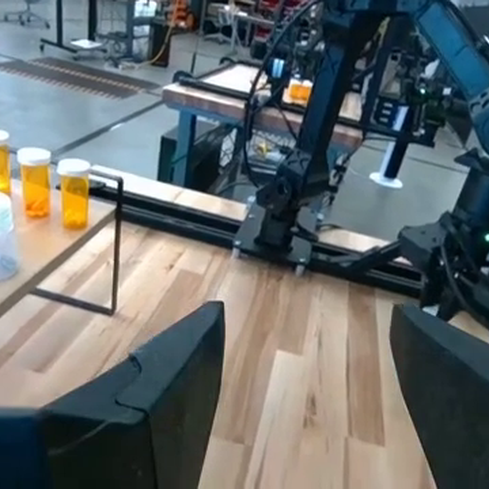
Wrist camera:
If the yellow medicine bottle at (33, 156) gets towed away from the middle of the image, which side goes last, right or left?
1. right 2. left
1
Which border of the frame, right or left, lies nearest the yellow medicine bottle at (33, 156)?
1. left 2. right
1
